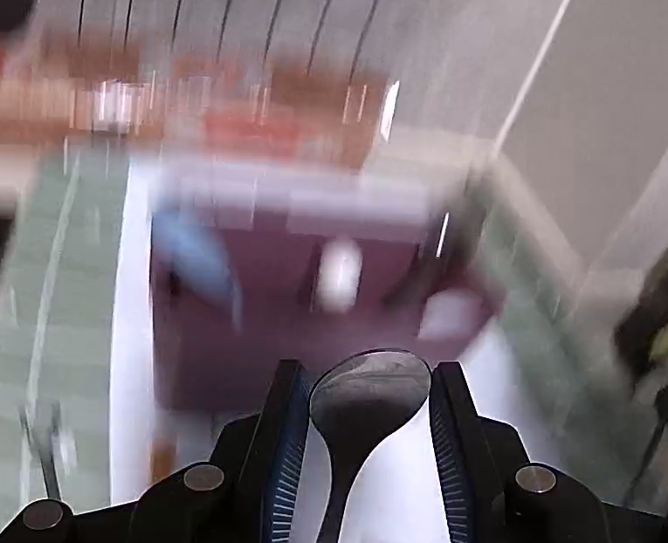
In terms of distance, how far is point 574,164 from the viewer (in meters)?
0.450

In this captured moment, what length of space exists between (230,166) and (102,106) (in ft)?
0.434

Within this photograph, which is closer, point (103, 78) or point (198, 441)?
point (198, 441)

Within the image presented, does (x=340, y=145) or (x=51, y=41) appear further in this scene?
(x=340, y=145)

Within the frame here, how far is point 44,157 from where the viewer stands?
423 millimetres

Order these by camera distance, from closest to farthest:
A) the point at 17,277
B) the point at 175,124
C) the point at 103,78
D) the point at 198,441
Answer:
the point at 198,441 → the point at 17,277 → the point at 103,78 → the point at 175,124

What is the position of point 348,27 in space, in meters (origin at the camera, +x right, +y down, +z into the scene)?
(0.011, -0.211, 0.432)

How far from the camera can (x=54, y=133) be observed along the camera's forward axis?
42.3 centimetres

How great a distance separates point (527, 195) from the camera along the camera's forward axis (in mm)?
512

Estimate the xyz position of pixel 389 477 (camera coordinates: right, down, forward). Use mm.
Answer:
(33, 128, 314)

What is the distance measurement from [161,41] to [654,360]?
1.672ft

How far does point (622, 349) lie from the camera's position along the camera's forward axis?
453 millimetres

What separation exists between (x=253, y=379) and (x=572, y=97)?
0.385 metres

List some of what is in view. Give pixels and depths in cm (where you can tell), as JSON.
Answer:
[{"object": "green checked cloth", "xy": [51, 308], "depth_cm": 32.3}, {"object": "metal spoon", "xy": [371, 397], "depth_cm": 13.0}, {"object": "pale counter", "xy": [499, 380], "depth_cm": 39.8}, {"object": "purple organizer box", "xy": [315, 282]}]

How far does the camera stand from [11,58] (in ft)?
1.226

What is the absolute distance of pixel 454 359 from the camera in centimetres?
30.8

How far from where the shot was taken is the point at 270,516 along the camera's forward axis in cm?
7.9

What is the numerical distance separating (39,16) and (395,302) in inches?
14.35
